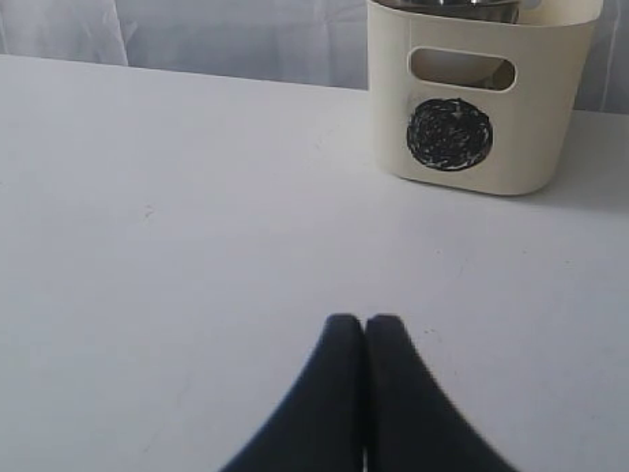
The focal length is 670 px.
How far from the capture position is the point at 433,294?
16.71 inches

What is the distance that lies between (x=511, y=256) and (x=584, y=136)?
0.24 meters

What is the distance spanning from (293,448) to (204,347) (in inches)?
12.41

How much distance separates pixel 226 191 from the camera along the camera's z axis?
0.54m

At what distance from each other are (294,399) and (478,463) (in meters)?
0.03

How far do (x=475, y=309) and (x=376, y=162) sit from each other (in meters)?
0.21

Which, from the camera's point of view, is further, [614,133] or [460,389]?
[614,133]

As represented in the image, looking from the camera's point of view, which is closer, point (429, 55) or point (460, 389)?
point (460, 389)

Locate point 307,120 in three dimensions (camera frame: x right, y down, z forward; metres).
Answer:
(-0.008, -0.115, 0.661)

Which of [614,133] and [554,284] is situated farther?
[614,133]

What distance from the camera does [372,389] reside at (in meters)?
0.09

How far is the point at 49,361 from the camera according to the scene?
0.38 m

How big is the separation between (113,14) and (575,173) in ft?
1.91

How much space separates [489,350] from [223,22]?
562 mm

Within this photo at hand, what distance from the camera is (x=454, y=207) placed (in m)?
0.52

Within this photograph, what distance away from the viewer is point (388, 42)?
47.5 cm

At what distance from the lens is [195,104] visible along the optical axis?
2.294ft

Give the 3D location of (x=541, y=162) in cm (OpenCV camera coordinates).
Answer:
(17.4, -5.6, 50.3)

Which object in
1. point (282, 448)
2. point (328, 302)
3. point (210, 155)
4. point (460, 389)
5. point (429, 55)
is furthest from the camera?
point (210, 155)

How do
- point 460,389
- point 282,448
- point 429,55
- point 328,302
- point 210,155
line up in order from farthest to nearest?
point 210,155 → point 429,55 → point 328,302 → point 460,389 → point 282,448

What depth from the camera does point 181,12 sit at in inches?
31.56

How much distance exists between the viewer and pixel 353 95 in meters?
0.72

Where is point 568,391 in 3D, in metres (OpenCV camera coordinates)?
(0.133, 0.081, 0.354)
